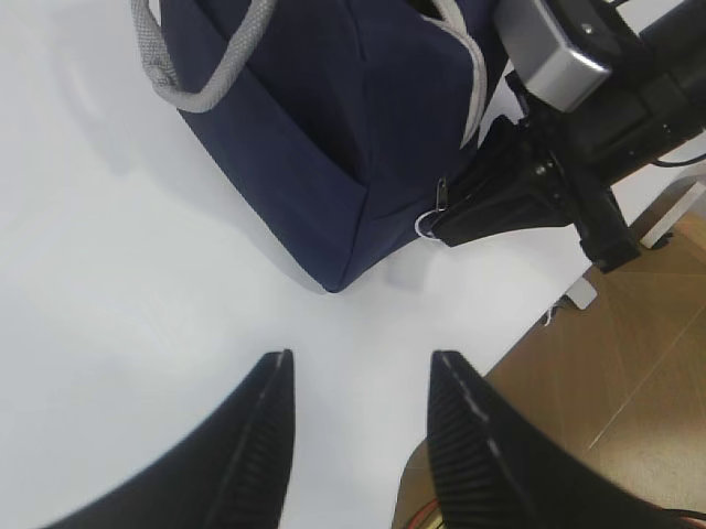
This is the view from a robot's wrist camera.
Looking at the spot at pixel (200,466) and the spot at pixel (365,498), the camera sits closer to the spot at pixel (200,466).
The estimated depth of the bag seen at (332,132) from the camera is 10.6 inches.
The spot at pixel (688,248) appears at a camera distance of 51.8 inches.
Between the spot at pixel (333,453) and the spot at pixel (9,234), the nearer to the camera turns out to be the spot at pixel (333,453).
Along the camera's viewing axis, the spot at pixel (166,482) is 2.7 inches out.
